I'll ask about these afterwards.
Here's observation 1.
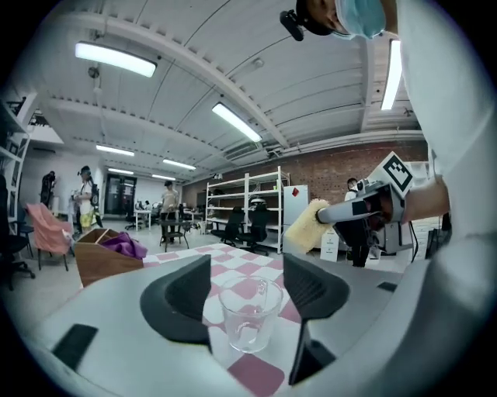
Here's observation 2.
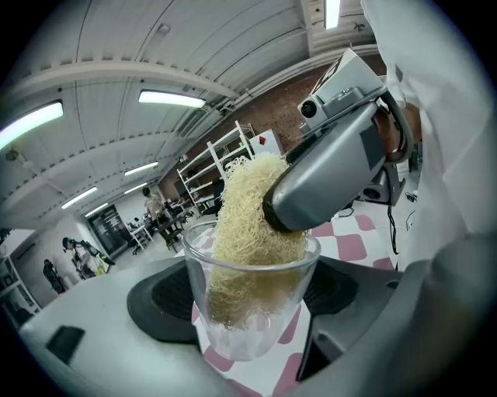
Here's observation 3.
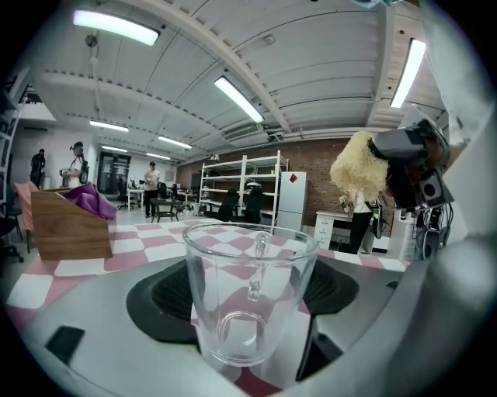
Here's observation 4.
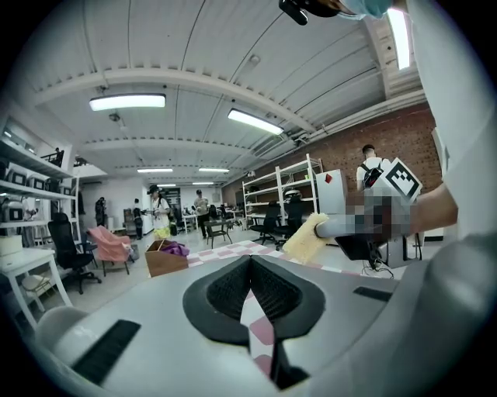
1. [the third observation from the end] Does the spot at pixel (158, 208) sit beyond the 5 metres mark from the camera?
No.
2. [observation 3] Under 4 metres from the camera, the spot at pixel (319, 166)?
Yes.
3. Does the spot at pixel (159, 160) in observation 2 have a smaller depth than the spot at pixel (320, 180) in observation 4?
No.
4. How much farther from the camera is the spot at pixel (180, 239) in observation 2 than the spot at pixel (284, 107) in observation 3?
0.77 metres.
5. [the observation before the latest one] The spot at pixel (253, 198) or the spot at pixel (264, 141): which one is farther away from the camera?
The spot at pixel (264, 141).
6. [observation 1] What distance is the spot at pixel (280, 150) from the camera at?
2.94 metres.
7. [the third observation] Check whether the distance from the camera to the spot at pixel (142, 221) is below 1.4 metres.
No.
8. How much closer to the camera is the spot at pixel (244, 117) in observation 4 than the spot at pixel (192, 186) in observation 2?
2.61 metres.
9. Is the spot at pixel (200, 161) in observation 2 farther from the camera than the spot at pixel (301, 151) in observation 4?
Yes.
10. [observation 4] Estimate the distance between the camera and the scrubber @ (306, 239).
0.18 metres.
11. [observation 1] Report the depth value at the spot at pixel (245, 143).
3.11 metres.
